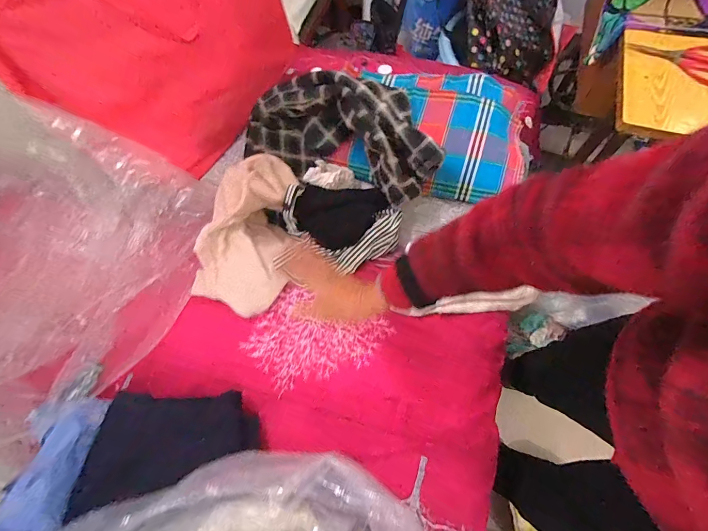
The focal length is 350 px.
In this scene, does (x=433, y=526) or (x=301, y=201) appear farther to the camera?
(x=301, y=201)

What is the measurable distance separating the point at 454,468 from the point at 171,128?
96.4 cm

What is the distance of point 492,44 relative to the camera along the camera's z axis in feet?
3.391

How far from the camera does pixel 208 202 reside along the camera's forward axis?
0.819 metres

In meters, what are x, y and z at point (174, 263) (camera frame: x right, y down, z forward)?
(-0.394, -0.004, 0.773)

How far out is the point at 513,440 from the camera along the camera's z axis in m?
1.085

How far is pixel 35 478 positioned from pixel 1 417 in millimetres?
114

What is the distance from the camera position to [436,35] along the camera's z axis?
129.3 cm

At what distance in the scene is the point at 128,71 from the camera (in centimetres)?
76.3

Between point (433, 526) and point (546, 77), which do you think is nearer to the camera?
point (433, 526)

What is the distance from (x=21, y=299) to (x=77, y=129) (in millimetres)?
342

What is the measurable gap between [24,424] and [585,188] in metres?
0.853

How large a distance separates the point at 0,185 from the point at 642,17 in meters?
1.341

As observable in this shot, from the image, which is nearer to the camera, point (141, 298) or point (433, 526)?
point (433, 526)

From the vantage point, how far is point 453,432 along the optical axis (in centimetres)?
66.4

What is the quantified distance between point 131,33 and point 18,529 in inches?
35.16

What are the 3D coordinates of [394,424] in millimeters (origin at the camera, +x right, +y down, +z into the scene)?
(76, 300, 661)

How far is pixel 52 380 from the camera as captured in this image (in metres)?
0.617

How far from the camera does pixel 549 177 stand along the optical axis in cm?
31.8

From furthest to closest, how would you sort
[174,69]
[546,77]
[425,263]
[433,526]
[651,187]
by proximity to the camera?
1. [546,77]
2. [174,69]
3. [433,526]
4. [425,263]
5. [651,187]

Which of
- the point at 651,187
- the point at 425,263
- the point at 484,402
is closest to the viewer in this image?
the point at 651,187

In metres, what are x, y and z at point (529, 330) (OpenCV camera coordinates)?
(0.533, 0.198, 1.070)

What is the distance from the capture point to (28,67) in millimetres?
671
